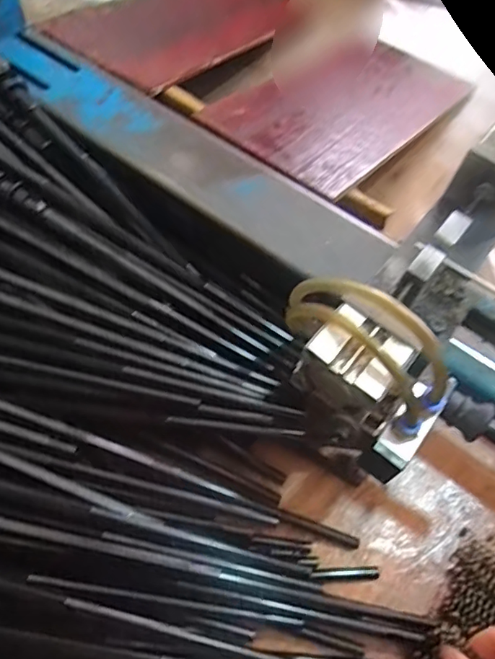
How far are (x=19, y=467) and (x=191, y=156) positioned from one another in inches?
11.67

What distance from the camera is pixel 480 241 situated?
41.5 cm

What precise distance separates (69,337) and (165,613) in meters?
0.20

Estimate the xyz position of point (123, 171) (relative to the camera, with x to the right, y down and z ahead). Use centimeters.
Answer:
(-11.3, -14.5, 47.6)

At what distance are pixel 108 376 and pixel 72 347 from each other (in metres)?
0.03

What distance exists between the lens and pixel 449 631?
1.182ft

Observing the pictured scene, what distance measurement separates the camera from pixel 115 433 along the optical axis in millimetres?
395

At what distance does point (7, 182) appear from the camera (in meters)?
0.42

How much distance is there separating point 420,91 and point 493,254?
0.24 metres

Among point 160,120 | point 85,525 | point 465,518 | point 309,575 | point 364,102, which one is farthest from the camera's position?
point 364,102

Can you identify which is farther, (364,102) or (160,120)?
(364,102)

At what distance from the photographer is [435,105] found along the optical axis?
62.1cm

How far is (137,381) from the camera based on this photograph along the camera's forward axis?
39.3 cm

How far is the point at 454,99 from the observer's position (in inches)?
25.24

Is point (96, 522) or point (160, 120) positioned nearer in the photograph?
point (96, 522)

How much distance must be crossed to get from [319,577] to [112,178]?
1.236ft

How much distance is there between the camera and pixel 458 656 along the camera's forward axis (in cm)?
32.2

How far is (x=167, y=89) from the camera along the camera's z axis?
1.779 feet

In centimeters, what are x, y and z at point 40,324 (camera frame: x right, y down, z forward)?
(-15.7, -0.4, 39.4)

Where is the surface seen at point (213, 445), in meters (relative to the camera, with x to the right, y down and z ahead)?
(-0.027, 0.093, 0.414)

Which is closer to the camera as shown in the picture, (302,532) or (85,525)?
(85,525)

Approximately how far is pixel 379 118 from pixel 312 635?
504mm

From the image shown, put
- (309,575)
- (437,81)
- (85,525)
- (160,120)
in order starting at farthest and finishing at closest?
(437,81) → (160,120) → (309,575) → (85,525)
